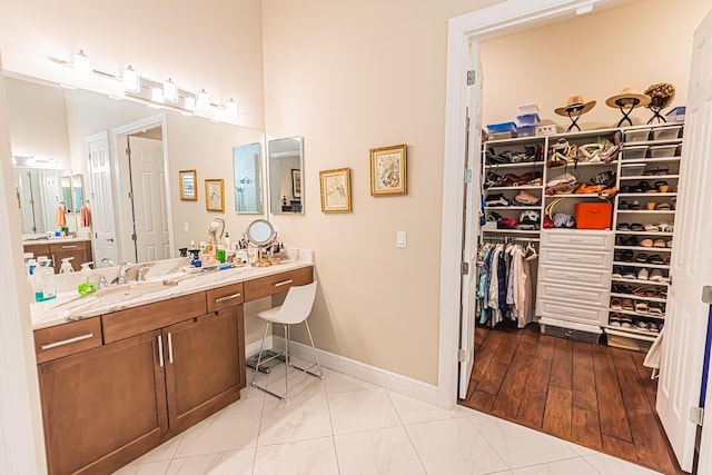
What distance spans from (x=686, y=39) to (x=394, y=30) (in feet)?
9.90

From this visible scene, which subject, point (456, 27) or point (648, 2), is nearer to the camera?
point (456, 27)

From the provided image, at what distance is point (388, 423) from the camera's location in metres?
2.09

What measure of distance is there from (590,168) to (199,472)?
4.23m

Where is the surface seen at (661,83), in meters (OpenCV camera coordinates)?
(2.85, -1.43, 3.09)

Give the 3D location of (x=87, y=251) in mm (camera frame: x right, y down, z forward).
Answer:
(-1648, 89, 2027)

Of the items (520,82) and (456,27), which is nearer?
(456,27)

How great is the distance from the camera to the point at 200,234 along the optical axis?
2650 millimetres

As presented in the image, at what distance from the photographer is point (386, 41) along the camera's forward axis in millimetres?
2248

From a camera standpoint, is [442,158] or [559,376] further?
[559,376]

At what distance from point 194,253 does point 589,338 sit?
3.73m

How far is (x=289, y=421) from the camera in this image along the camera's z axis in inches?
83.3

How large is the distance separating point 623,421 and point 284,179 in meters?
2.98

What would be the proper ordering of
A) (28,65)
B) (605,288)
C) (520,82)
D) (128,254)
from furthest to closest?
(520,82) > (605,288) > (128,254) > (28,65)

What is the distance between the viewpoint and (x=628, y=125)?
330cm

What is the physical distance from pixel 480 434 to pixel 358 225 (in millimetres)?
1560

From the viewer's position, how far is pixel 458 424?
2.07 m

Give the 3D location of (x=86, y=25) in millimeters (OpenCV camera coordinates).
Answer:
(-1574, -1240, 1928)

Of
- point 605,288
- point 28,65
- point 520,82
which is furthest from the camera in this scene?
point 520,82

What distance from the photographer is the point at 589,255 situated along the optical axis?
10.5ft

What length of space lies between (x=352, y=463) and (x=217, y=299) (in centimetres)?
124

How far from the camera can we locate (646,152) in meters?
3.10

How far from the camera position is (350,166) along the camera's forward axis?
2514 millimetres
